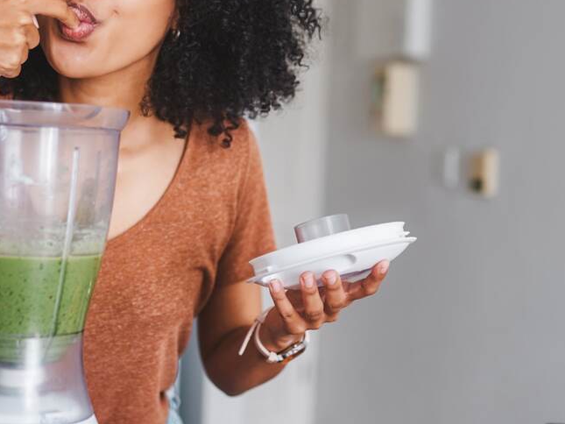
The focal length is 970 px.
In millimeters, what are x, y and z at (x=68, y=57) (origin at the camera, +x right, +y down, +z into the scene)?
(-234, -169, 1045)

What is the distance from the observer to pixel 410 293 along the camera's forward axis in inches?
146

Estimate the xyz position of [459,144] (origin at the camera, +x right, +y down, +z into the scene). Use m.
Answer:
(0.63, -0.24, 3.51)

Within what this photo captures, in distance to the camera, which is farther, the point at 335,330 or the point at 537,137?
the point at 335,330

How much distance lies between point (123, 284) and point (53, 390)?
0.47m

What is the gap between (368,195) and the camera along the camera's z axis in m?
4.05

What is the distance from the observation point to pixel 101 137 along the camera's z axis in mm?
752

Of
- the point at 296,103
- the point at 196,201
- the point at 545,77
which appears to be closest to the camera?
the point at 196,201

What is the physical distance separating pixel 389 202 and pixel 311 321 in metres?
2.90

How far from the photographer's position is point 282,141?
172 inches

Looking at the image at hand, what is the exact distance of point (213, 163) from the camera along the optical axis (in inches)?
51.6

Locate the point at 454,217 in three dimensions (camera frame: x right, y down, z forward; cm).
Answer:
(61, 2, 352)

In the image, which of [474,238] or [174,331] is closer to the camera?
[174,331]

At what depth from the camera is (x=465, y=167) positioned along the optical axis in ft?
11.3

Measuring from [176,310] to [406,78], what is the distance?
2621mm

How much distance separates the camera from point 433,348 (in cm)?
361

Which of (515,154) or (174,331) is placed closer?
(174,331)

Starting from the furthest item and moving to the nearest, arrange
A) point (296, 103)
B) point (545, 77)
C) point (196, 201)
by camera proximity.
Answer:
point (296, 103), point (545, 77), point (196, 201)

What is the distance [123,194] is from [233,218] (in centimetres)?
17

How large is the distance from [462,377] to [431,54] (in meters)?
1.18

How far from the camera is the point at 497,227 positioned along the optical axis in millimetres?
3292

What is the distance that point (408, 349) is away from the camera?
3.75 m

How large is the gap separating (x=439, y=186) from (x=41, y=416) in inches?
118
